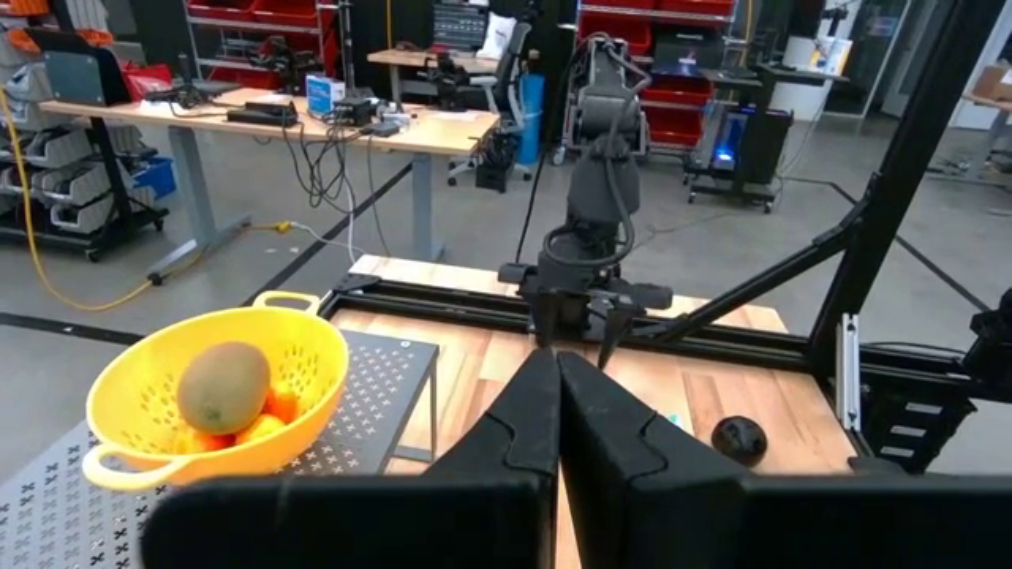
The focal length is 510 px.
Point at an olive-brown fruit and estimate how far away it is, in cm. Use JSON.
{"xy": [226, 376], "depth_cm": 31.3}
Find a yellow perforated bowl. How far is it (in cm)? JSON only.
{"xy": [135, 421], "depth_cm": 32.9}
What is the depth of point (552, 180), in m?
4.06
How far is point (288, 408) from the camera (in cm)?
36.7
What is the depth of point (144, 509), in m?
0.32
